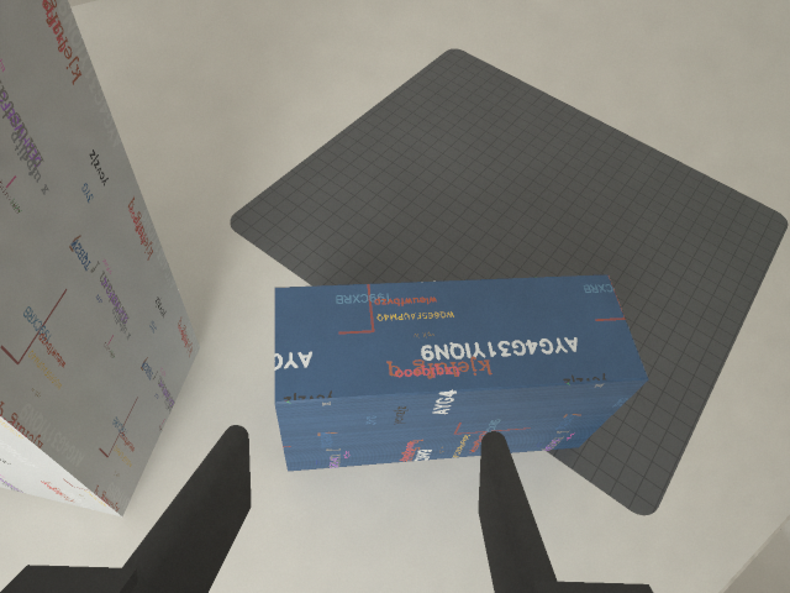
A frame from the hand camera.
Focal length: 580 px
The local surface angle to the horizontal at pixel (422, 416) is 90°.
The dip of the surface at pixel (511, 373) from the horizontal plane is 0°.
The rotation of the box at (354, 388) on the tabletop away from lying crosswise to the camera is 6°.
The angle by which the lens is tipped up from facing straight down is 34°.
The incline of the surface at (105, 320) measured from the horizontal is 90°.
